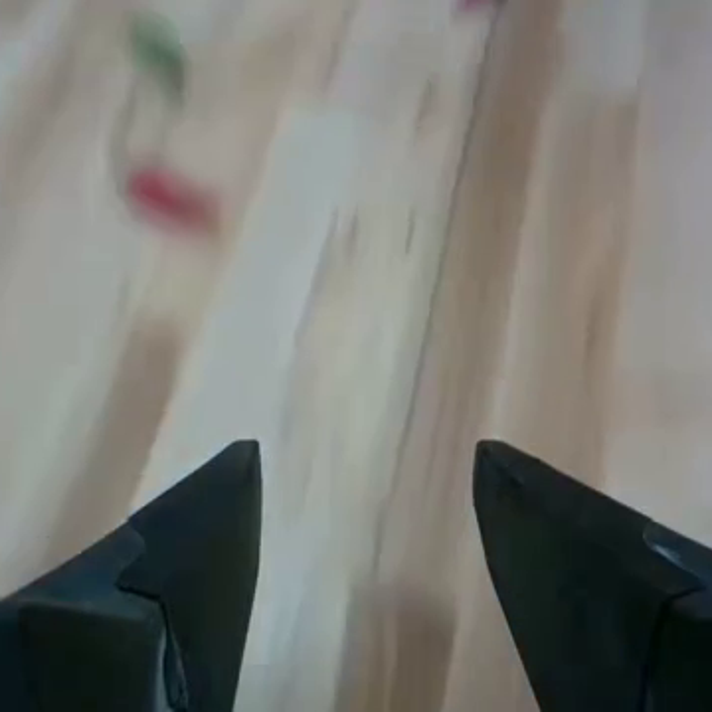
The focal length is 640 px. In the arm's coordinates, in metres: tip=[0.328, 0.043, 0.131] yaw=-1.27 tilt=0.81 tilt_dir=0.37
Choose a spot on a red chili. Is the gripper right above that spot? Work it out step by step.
Red chili: pixel (173, 200)
Going straight down, the gripper lands at: (365, 582)
Error right in the image: about -0.087 m
Error up in the image: about 0.180 m
Image right, in the arm's axes = (cos(yaw), sin(yaw)) = (cos(-1.27), sin(-1.27)) = (0.296, -0.955)
Image up, in the arm's axes = (-sin(yaw), cos(yaw)) = (0.955, 0.296)
Move = error right * image right + error up * image up = -0.087 * (0.296, -0.955) + 0.180 * (0.955, 0.296) = (0.146, 0.136) m
Goal = tip + move = (0.328, 0.043) + (0.146, 0.136) = (0.474, 0.179) m
Length of the move = sqrt(0.146^2 + 0.136^2) = 0.200 m
Lined up (within 0.02 m)? 0.200 >= 0.02, so no
